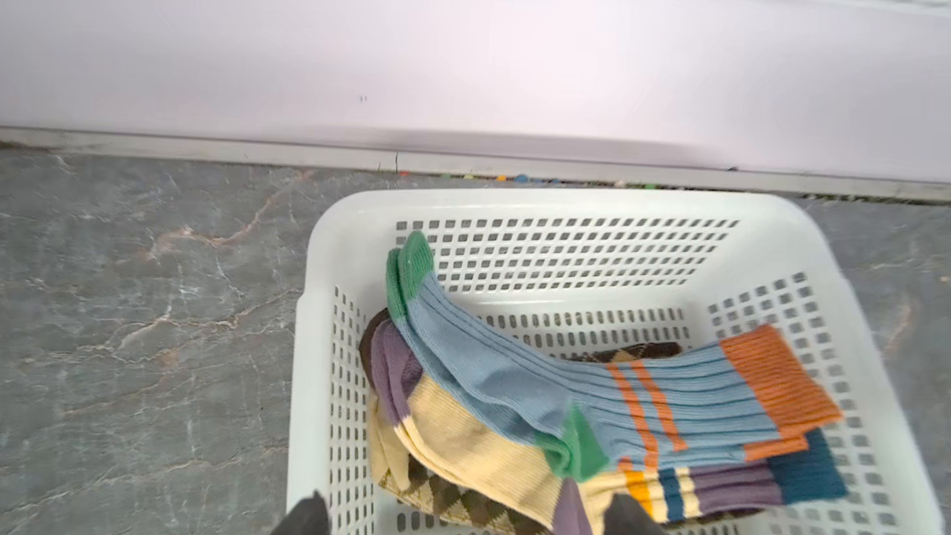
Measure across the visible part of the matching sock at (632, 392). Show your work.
Actual size ≈ 27.4 cm
Opposite edges: (398, 329), (802, 438)
Apparent size = √((802 - 398)² + (438 - 329)²) = 418 px
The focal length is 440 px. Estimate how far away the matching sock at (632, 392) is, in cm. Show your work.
Distance from the camera = focal length · actual size / apparent size = 440 · 27.4 / 418 = 28.8 cm
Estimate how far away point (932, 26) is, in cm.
33.5
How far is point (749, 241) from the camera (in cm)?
33.4
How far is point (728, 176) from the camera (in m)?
0.47
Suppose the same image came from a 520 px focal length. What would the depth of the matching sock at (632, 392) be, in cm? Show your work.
Distance from the camera = focal length · actual size / apparent size = 520 · 27.4 / 418 = 34.1 cm
